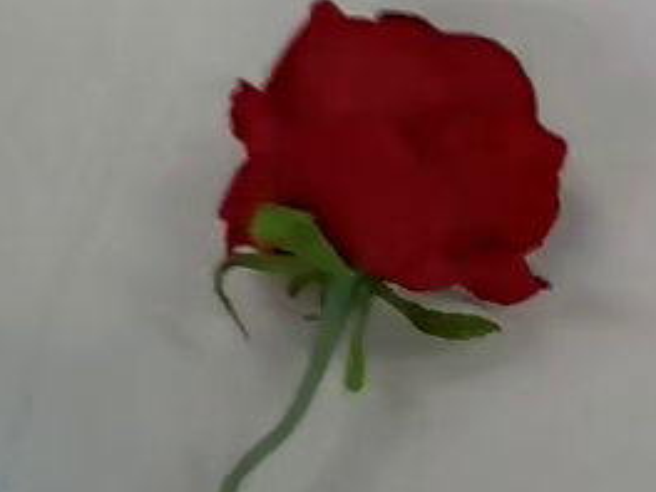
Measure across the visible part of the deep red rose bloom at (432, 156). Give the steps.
Physical size ≈ 7.8 cm
Opposite edges: (231, 122), (557, 178)
Apparent size = sqrt((557 - 231)^2 + (178 - 122)^2) = 331 px
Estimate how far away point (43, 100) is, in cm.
30.4
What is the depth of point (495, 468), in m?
0.253
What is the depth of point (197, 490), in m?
0.267
